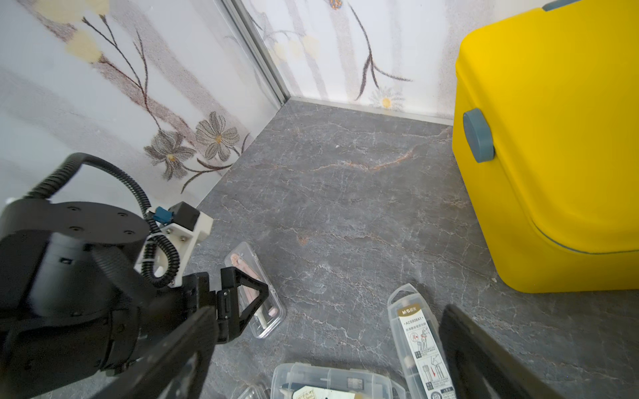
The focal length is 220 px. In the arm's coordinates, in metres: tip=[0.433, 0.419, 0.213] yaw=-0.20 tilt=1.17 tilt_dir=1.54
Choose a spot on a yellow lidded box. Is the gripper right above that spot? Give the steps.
Yellow lidded box: pixel (553, 154)
Going straight down, the gripper lands at: (392, 361)
Error right in the picture ≈ 0.139 m
Error up in the picture ≈ 0.088 m
Picture right, in the arm's axes = (cos(yaw), sin(yaw)) = (cos(-0.20), sin(-0.20)) = (0.980, -0.199)
Picture up, in the arm's axes = (-sin(yaw), cos(yaw)) = (0.199, 0.980)
Move = error right × picture right + error up × picture up = 0.139 × (0.980, -0.199) + 0.088 × (0.199, 0.980) = (0.154, 0.059) m
Goal = tip + move = (0.433, 0.419) + (0.154, 0.059) = (0.587, 0.478) m
Length of the move = √(0.154² + 0.059²) = 0.165 m
Lined up (within 0.02 m)? 0.165 ≥ 0.02, so no
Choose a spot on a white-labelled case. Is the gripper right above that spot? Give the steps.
White-labelled case: pixel (419, 338)
Going straight down, the gripper lands at: (392, 361)
Error right in the picture ≈ 0.032 m
Error up in the picture ≈ 0.015 m
Picture right, in the arm's axes = (cos(yaw), sin(yaw)) = (cos(-0.20), sin(-0.20)) = (0.980, -0.199)
Picture up, in the arm's axes = (-sin(yaw), cos(yaw)) = (0.199, 0.980)
Move = error right × picture right + error up × picture up = 0.032 × (0.980, -0.199) + 0.015 × (0.199, 0.980) = (0.034, 0.008) m
Goal = tip + move = (0.433, 0.419) + (0.034, 0.008) = (0.467, 0.427) m
Length of the move = √(0.034² + 0.008²) = 0.035 m
Lined up (within 0.02 m)? 0.035 ≥ 0.02, so no
